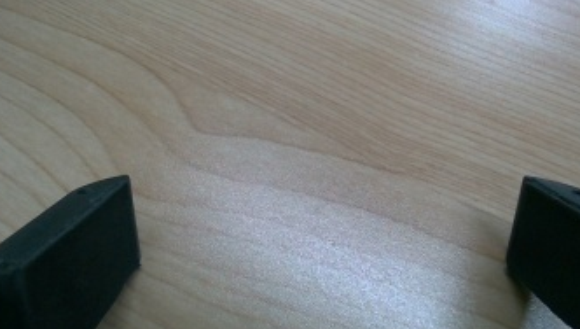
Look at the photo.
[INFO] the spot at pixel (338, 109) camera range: 0.120 m
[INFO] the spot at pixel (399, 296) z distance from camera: 0.096 m
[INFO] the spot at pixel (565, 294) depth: 0.074 m
